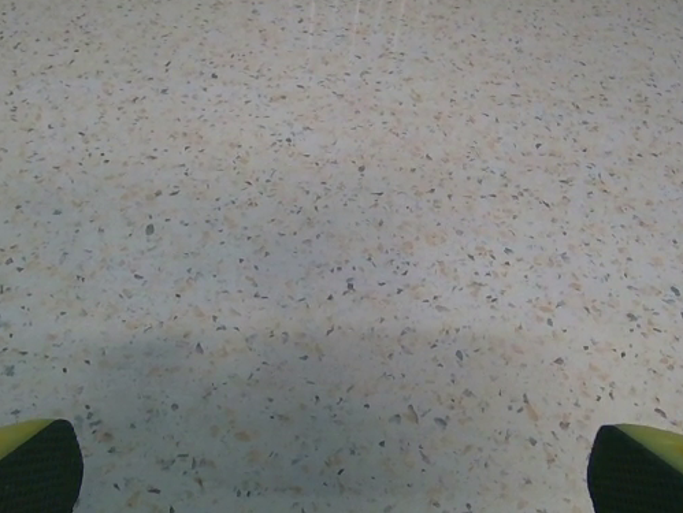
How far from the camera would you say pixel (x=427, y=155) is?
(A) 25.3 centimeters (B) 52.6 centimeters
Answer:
(A)
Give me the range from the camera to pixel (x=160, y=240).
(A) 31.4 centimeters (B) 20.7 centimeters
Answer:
(B)
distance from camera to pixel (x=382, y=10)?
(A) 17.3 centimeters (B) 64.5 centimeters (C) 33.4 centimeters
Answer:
(C)
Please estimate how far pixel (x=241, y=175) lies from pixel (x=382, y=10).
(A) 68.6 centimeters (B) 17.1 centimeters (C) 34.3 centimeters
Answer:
(B)
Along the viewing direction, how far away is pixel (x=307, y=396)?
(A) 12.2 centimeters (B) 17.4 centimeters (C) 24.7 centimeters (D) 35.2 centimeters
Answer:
(B)
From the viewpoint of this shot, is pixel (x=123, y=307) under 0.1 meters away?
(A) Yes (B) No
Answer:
(B)
